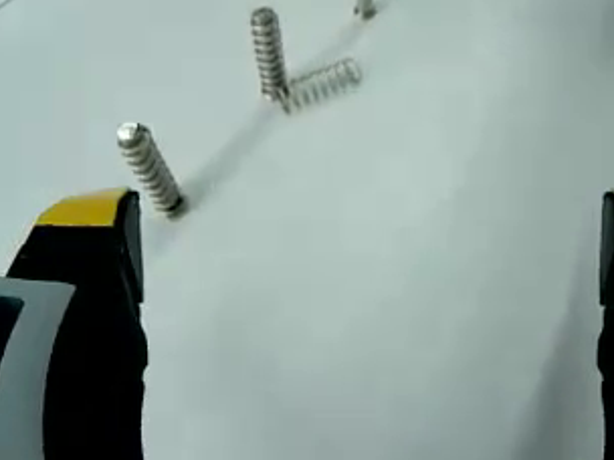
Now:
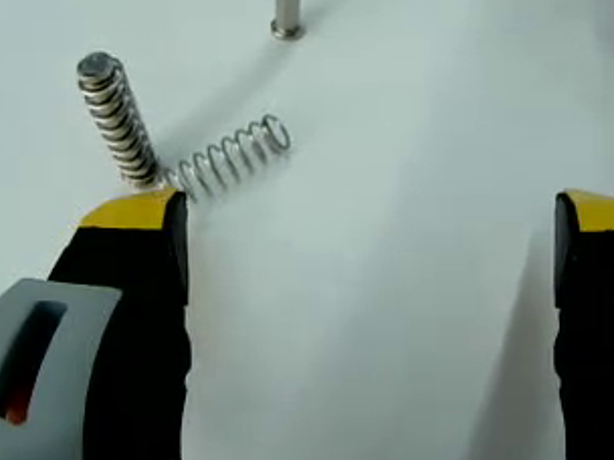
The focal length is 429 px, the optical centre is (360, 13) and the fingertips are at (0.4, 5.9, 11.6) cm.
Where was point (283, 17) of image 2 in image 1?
[362, 4]
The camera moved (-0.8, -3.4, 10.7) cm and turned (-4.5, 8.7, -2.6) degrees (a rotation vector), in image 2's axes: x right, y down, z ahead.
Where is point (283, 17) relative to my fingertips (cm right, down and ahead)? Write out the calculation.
In image 1: (362, 4)
Lens distortion: small
With the camera's turn undone = (362, 4) rotated by (4.5, -8.7, 2.6) degrees = (297, -32)
Disparity in y = -32 - 17 = -49 px
Pixels from centre = -32 - 13 = -45 px
Depth = (focal length × move down - pixels from centre × move ahead) / disparity = (429 × (-3.4) - (-45) × 10.7) / (-49) = (-1458.6 - (-481.5)) / (-49) = -977.1 / (-49) = 19.9 cm
Right of the camera = (x - centre x) × depth / focal length = (283 - 360) × 19.9 / 429 = -3.6 cm
Down from the camera = (y - centre y) × depth / focal length = (17 - 13) × 19.9 / 429 = 0.2 cm
Offset = (right, down, depth) - fingertips = (-3.6, 0.2, 19.9) - (0.4, 5.9, 11.6) = (-4.0, -5.7, 8.3) cm
Between the fingers? no
